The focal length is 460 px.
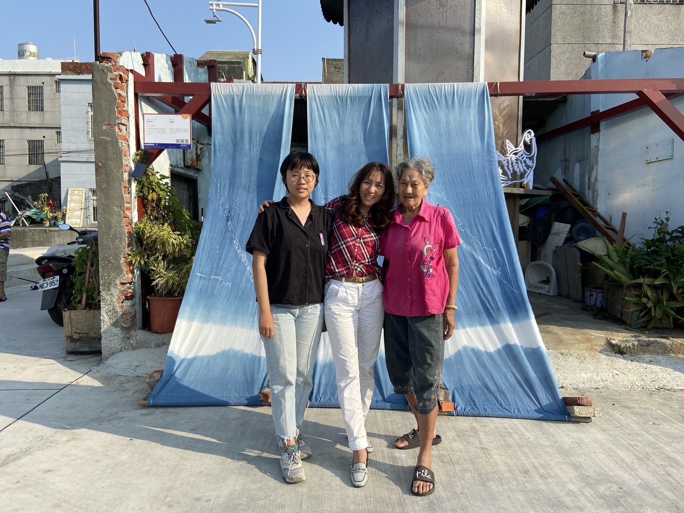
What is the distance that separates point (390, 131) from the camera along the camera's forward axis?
513 cm

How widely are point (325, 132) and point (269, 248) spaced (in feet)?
6.60

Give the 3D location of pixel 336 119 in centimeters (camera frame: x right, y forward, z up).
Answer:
(-5, 433, 129)

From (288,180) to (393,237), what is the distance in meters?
0.73

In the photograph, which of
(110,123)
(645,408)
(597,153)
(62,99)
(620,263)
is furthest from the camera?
(62,99)

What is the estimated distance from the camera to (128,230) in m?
4.74

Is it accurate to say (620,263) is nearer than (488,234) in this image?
No

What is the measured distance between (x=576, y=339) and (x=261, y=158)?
3765 mm

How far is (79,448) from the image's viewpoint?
10.1ft

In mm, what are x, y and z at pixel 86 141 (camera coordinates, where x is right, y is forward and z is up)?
(-10749, 19281, 4856)

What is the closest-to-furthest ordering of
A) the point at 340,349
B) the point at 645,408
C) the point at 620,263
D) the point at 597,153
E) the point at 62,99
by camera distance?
the point at 340,349 → the point at 645,408 → the point at 620,263 → the point at 597,153 → the point at 62,99

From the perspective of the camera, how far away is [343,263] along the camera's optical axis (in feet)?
8.93

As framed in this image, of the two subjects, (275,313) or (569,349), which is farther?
(569,349)

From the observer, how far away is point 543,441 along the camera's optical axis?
10.3 feet

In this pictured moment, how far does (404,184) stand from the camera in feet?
8.97

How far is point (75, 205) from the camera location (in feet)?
63.2

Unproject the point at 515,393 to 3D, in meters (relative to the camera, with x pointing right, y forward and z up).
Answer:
(1.38, 3.65, -1.10)

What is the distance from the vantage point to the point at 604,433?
3.24 metres

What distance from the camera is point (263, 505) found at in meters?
2.46

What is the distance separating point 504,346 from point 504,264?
2.31 feet

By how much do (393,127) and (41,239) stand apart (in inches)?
635

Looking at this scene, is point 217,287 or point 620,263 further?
point 620,263

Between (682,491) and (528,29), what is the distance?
35.3ft
